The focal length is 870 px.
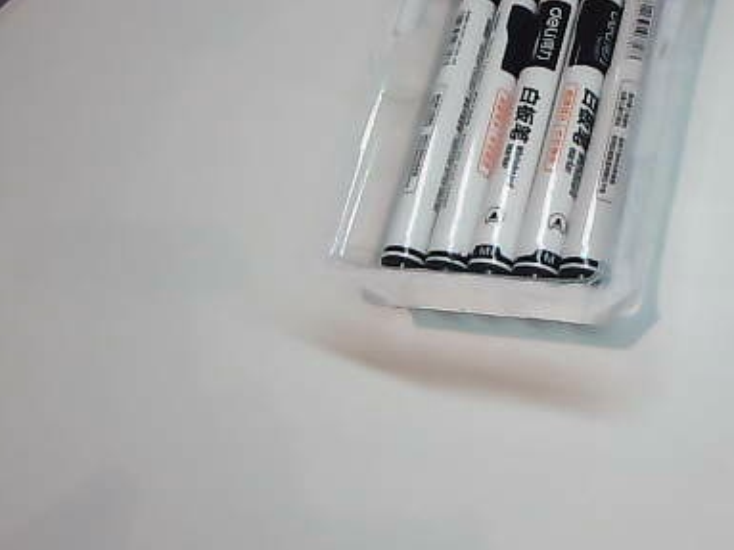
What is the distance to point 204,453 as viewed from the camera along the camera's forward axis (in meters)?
0.312

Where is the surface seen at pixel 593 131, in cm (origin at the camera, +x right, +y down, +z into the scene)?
(7.3, -4.7, 27.8)

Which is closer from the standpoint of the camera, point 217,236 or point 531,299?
point 531,299

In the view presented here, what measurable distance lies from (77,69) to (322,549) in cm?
28.1

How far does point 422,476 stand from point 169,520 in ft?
0.308

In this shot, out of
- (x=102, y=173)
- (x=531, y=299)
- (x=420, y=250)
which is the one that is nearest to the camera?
(x=531, y=299)

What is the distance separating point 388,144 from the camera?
1.106 feet

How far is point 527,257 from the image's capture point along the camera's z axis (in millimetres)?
265

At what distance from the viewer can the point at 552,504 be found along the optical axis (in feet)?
0.810

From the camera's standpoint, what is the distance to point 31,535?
12.99 inches

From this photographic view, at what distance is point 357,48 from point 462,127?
0.086 metres

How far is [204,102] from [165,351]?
0.118 metres

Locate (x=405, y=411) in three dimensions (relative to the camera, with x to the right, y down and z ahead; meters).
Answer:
(0.012, 0.044, 0.283)

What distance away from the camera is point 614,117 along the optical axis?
273 millimetres

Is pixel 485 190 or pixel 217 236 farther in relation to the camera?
pixel 217 236

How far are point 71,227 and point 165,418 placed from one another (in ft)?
0.377

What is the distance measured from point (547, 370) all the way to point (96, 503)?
0.558ft

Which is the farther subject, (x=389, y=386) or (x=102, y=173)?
(x=102, y=173)

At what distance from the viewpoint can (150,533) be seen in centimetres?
30.7

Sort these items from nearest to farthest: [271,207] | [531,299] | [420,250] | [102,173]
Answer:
[531,299], [420,250], [271,207], [102,173]

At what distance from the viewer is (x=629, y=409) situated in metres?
0.248

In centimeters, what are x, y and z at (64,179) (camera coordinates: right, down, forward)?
(-13.5, -4.3, 41.4)

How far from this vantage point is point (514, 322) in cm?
27.9
